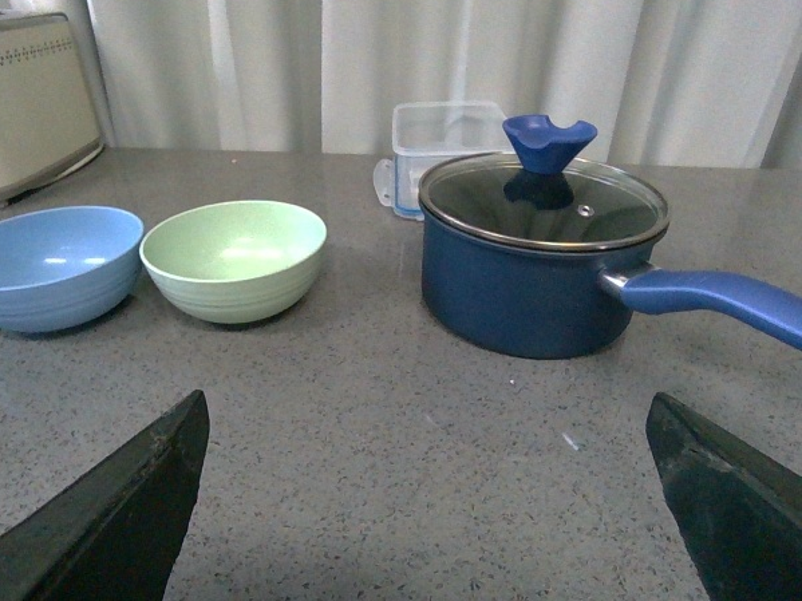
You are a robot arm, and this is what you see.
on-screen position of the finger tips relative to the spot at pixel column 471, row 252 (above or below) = Below
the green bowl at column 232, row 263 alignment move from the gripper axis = Left 0.128 meters, then down 0.138 meters
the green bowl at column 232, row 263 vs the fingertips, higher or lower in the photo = Higher
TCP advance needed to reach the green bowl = 0.320 meters
